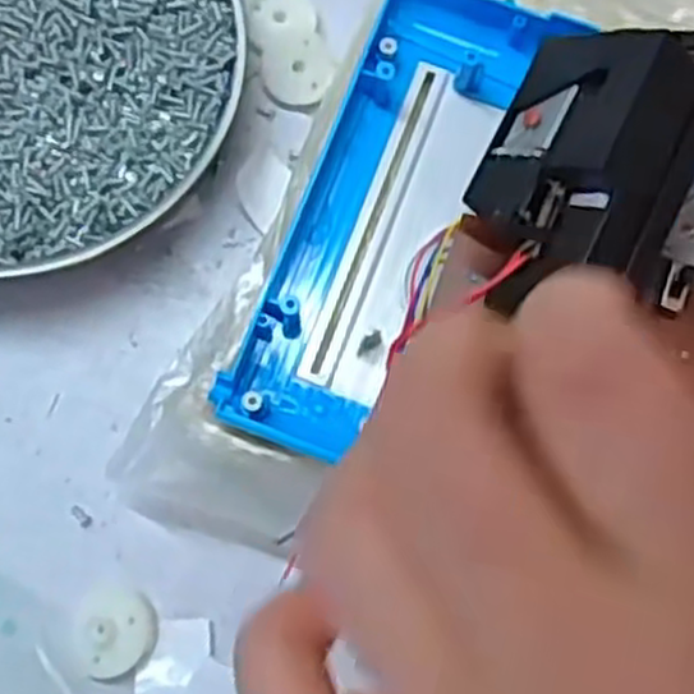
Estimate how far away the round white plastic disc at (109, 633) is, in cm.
25.9
